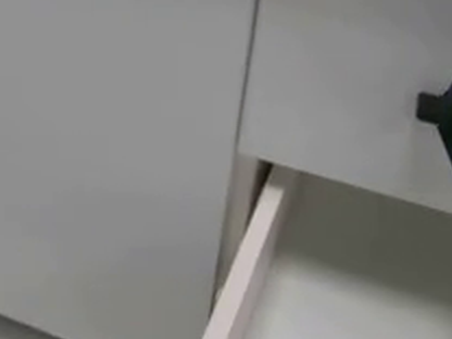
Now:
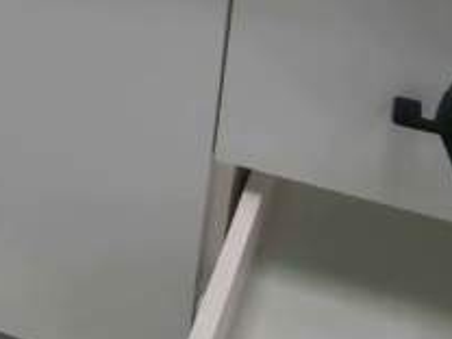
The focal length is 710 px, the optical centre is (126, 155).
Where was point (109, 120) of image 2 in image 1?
[134, 112]
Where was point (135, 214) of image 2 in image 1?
[157, 205]
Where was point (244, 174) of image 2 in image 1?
[266, 169]
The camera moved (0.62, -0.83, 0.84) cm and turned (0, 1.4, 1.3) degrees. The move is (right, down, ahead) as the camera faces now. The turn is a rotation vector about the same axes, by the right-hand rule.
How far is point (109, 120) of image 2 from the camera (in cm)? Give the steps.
In image 1: (134, 112)
Lens distortion: small
Without the rotation = (134, 112) rotated by (0, -1.4, -1.3) degrees = (116, 112)
Shift in y = 112 - 120 = -8 px, too small to triangulate
Depth ~ 66.0 cm
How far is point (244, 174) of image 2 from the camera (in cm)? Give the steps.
In image 1: (266, 169)
Lens distortion: small
Without the rotation = (266, 169) rotated by (0, -1.4, -1.3) degrees = (248, 166)
Shift in y = 166 - 174 = -8 px, too small to triangulate
Depth ~ 70.4 cm
